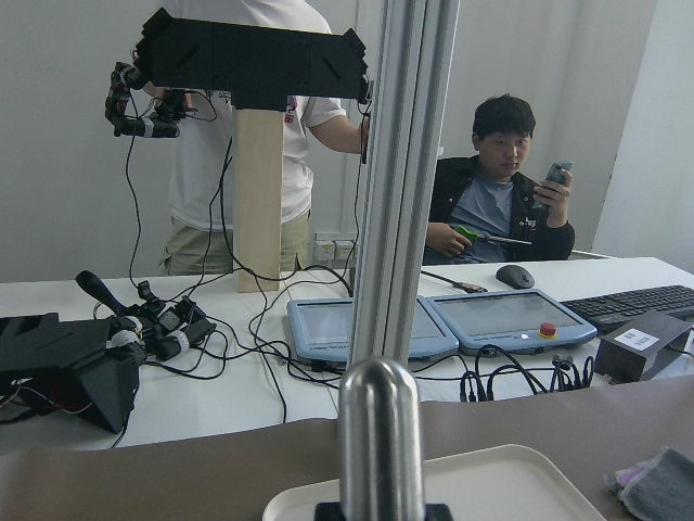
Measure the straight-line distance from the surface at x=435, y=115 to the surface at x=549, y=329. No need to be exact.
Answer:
Approximately 656 millimeters
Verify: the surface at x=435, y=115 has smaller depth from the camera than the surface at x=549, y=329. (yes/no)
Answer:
Yes
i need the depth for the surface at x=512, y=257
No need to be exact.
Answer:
Approximately 1681 millimeters
